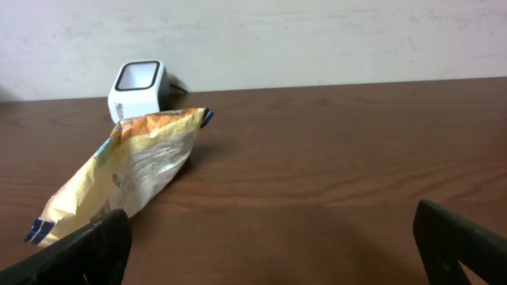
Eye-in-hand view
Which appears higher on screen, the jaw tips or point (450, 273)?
the jaw tips

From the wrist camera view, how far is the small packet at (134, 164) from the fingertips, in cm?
25.4 centimetres

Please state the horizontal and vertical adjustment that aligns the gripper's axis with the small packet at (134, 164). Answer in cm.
left by 14.6 centimetres, down by 9.0 centimetres

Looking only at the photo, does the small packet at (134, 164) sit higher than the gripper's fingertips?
yes

